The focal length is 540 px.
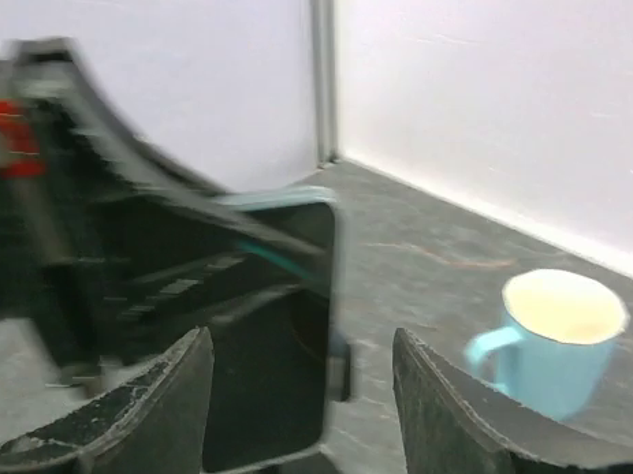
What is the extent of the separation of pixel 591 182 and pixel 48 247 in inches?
24.20

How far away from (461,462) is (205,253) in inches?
4.88

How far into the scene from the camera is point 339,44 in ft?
2.72

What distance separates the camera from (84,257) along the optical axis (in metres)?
0.15

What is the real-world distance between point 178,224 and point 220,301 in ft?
0.12

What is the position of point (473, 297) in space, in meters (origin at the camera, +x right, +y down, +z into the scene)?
(0.168, 0.065, 0.572)

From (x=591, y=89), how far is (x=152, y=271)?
55.8 centimetres

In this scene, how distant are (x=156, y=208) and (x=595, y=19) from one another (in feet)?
1.81

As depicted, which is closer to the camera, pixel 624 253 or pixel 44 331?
pixel 44 331

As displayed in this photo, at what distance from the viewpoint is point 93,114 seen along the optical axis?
142 mm

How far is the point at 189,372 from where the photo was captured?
0.12 metres

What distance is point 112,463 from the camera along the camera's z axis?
7.1cm

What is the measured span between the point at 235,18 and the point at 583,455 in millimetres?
752

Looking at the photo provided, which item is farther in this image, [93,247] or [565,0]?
[565,0]

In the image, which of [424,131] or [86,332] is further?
[424,131]

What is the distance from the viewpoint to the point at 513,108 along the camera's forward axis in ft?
2.15

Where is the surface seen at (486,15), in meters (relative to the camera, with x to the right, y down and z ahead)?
(0.198, -0.258, 0.639)

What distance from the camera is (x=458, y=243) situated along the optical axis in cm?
65.6

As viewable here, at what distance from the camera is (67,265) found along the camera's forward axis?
0.501 feet

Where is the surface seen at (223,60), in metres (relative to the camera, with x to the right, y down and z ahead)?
(-0.127, -0.240, 0.742)

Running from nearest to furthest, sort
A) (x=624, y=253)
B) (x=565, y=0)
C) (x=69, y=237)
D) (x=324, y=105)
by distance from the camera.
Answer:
(x=69, y=237) < (x=565, y=0) < (x=624, y=253) < (x=324, y=105)

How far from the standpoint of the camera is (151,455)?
0.288 feet

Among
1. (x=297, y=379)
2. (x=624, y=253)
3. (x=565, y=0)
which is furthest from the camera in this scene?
(x=624, y=253)
